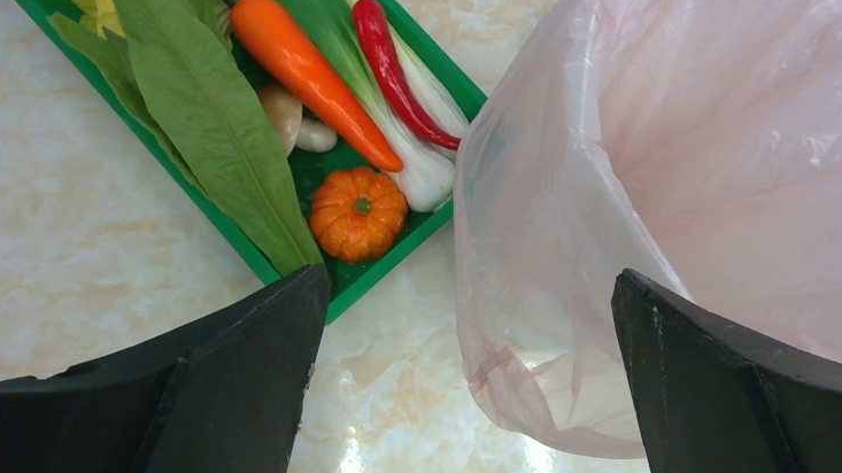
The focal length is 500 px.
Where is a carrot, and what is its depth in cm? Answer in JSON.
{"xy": [272, 38], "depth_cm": 37.0}
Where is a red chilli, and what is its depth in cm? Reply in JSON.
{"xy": [370, 21], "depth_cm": 40.4}
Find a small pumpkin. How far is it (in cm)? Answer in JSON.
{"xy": [357, 216], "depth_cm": 39.2}
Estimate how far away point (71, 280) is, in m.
0.37
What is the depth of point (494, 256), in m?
0.27
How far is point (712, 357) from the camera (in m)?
0.09
